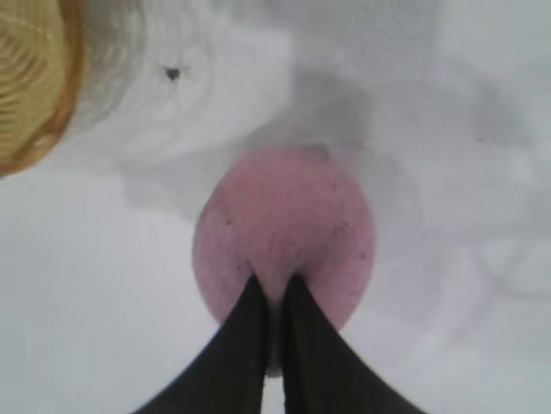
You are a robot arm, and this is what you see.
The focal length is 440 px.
* **the surface at (390, 155) camera distance:** 6.2 in.
* **the surface at (275, 125) camera distance:** 6.2 in.
* **the surface at (401, 103) camera distance:** 5.8 in.
* **the surface at (490, 211) camera distance:** 6.3 in.
* **the surface at (331, 17) camera distance:** 5.5 in.
* **the surface at (226, 82) camera distance:** 6.0 in.
